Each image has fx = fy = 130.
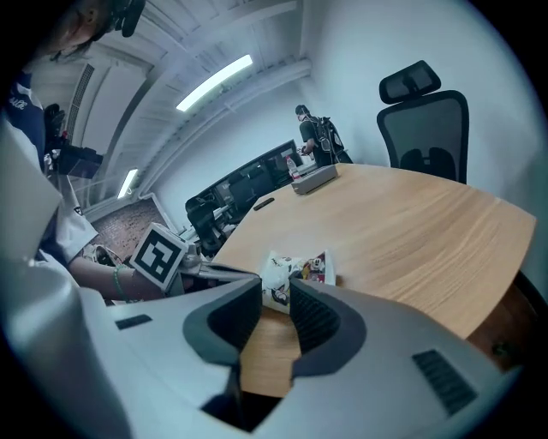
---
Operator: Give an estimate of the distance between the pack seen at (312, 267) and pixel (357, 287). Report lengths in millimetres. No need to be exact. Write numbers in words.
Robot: seventy millimetres
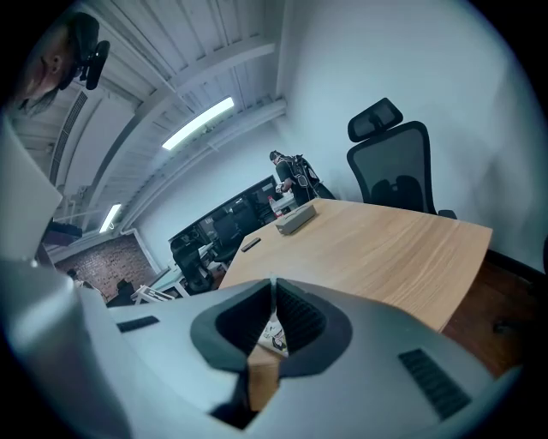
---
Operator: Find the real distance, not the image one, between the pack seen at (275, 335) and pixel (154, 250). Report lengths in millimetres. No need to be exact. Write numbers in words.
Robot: four thousand eight hundred twenty-seven millimetres
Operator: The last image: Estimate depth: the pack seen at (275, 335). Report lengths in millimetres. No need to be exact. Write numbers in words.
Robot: one hundred ninety millimetres
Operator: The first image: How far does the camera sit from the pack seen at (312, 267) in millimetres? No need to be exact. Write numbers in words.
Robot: one hundred seventy-six millimetres
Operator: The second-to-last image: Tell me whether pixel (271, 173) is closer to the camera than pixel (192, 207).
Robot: no
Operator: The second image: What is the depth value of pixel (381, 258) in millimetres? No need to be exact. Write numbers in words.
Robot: two hundred fifty-four millimetres
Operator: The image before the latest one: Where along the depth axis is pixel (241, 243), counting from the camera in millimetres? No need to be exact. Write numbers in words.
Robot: four hundred ninety-one millimetres
